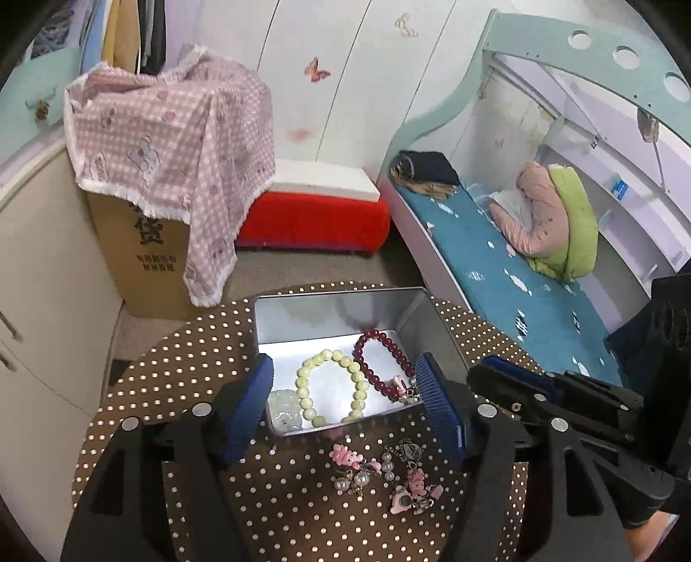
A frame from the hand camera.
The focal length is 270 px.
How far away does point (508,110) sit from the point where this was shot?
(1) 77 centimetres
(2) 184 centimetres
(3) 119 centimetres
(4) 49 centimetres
3
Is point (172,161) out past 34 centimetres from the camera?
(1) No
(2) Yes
2
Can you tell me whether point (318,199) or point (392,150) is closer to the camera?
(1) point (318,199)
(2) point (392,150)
1
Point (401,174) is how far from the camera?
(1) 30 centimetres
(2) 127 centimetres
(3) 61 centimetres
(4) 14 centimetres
2
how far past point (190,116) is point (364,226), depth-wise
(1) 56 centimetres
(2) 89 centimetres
2
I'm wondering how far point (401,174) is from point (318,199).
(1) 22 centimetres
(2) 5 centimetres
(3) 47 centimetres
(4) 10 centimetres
3
